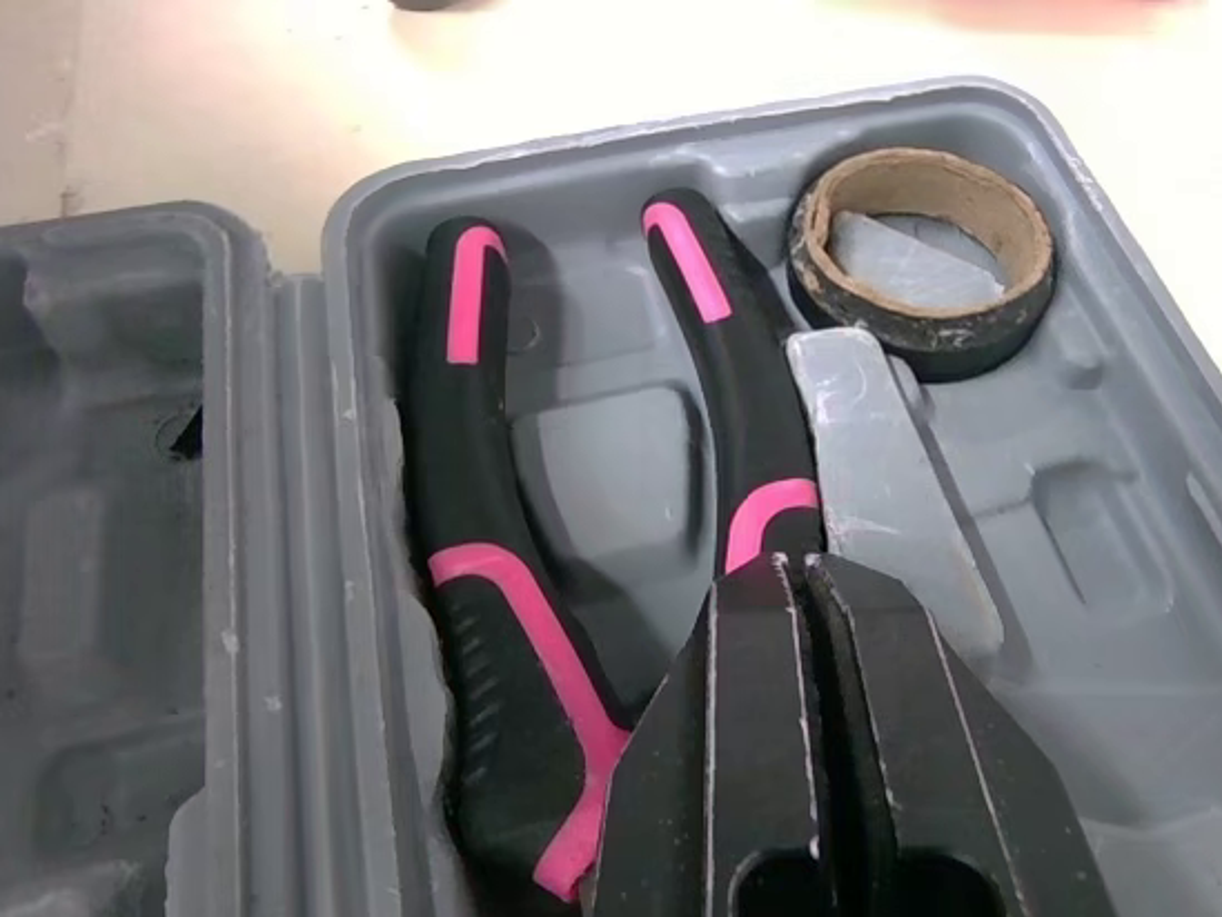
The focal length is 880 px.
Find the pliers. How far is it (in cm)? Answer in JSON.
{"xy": [541, 724], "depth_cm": 10.1}
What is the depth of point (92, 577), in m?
0.116
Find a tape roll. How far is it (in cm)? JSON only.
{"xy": [947, 343], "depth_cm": 12.6}
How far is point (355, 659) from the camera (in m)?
0.101
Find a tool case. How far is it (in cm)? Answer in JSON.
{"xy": [234, 889], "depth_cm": 9.1}
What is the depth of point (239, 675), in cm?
9.9
